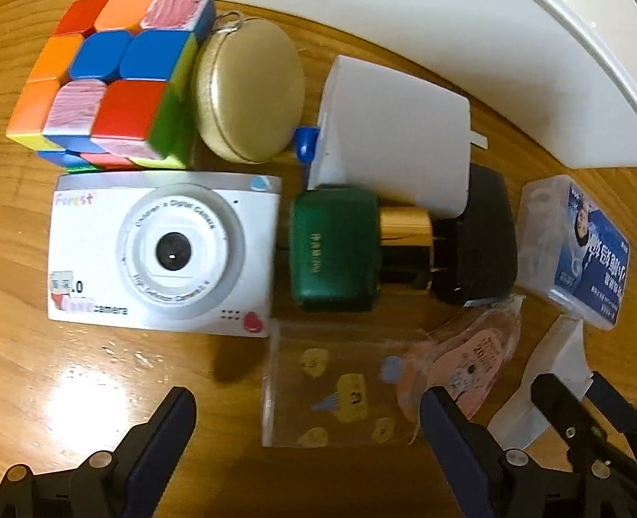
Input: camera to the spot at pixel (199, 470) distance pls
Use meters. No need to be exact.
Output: 0.13 meters
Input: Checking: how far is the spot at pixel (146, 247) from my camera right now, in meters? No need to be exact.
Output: 0.10 meters
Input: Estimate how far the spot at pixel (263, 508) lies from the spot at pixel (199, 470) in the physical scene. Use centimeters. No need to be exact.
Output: 4 centimeters
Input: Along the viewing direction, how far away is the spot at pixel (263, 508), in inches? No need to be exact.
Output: 5 inches
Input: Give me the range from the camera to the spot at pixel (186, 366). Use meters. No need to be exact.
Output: 0.13 meters
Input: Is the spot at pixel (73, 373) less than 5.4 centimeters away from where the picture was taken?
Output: no
